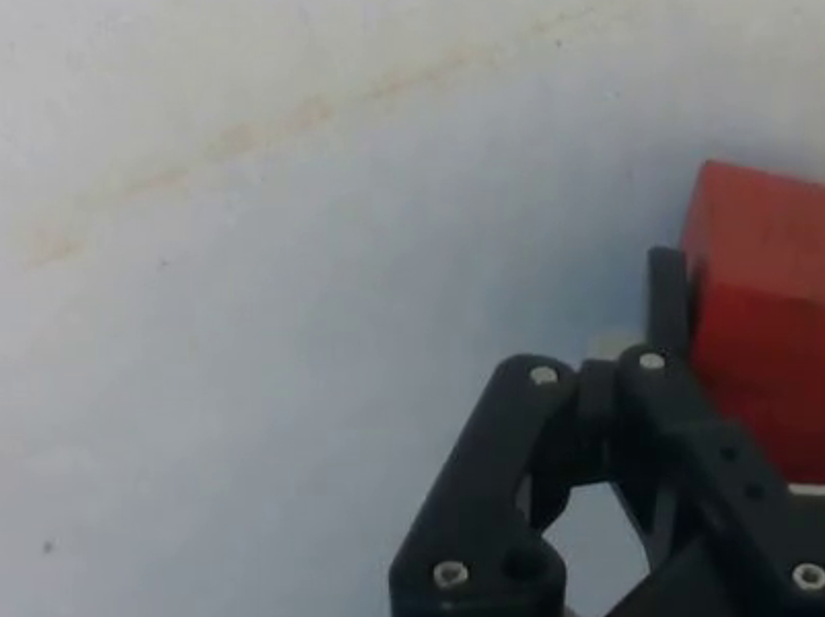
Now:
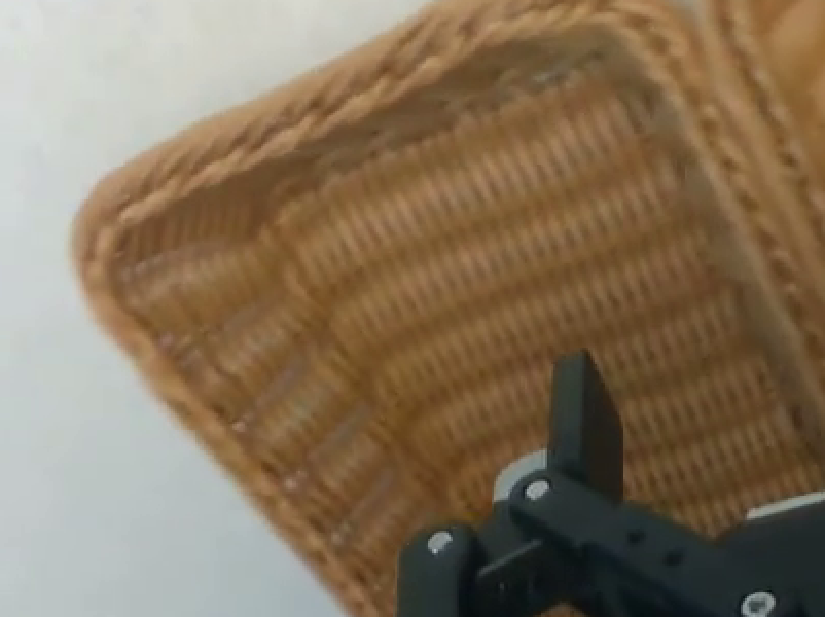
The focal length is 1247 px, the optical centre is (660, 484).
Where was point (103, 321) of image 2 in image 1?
out of view
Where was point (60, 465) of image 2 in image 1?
out of view
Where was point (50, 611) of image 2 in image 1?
out of view
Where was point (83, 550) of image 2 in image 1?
out of view
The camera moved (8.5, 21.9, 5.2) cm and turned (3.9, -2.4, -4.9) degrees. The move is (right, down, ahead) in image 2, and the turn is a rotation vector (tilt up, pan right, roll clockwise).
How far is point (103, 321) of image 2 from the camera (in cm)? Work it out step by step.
Same point in image 1: out of view, so can't triangulate
Depth ≈ 36.6 cm
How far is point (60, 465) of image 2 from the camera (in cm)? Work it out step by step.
Same point in image 1: out of view, so can't triangulate
Depth ≈ 49.0 cm
